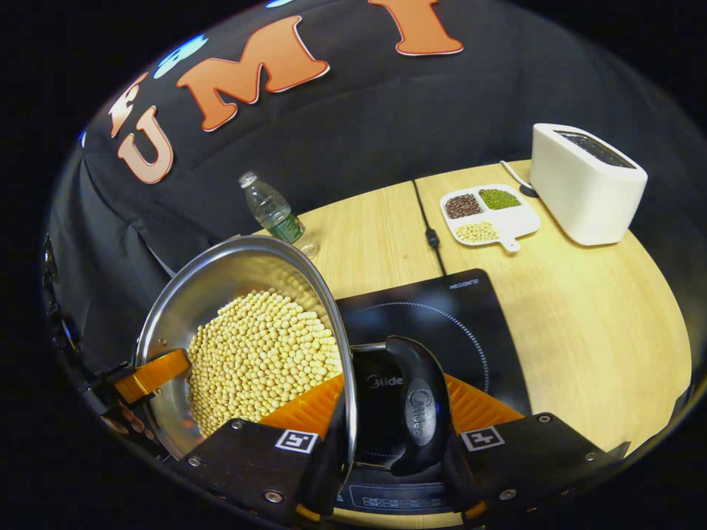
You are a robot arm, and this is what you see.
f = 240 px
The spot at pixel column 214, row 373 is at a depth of 0.170 m.
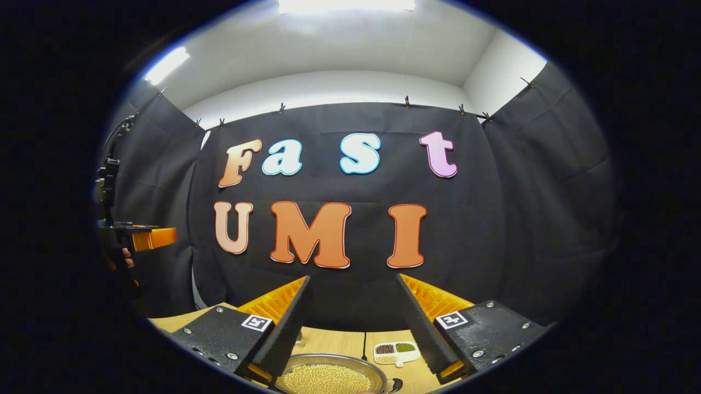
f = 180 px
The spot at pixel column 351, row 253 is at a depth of 0.524 m.
